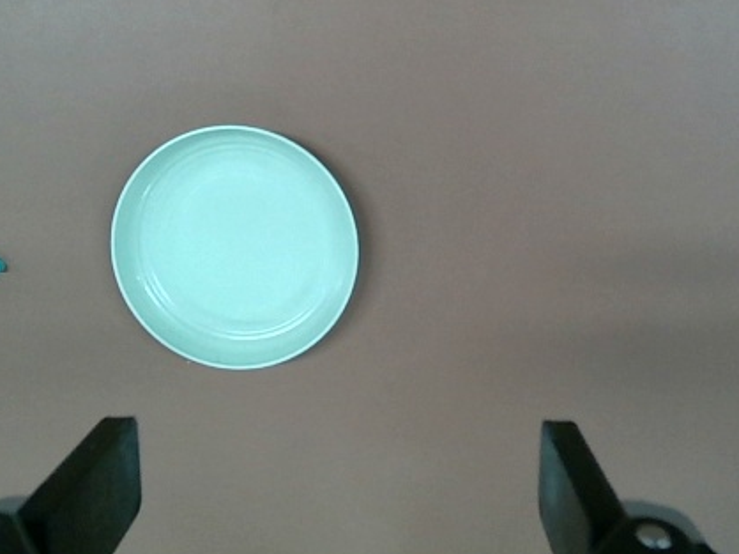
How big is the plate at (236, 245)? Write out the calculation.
True size ≈ 19.8 cm
Edge pixels: (112, 247), (358, 247)
Apparent size = 358 − 112 = 246 px
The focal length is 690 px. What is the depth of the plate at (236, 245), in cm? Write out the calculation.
Depth = focal length × true size ÷ apparent size = 690 × 19.8 ÷ 246 = 55.5 cm
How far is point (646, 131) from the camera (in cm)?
54.9
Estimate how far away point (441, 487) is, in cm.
59.6
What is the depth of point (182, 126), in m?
0.556
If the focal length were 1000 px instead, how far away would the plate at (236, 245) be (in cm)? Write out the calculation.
Depth = focal length × true size ÷ apparent size = 1000 × 19.8 ÷ 246 = 80.5 cm
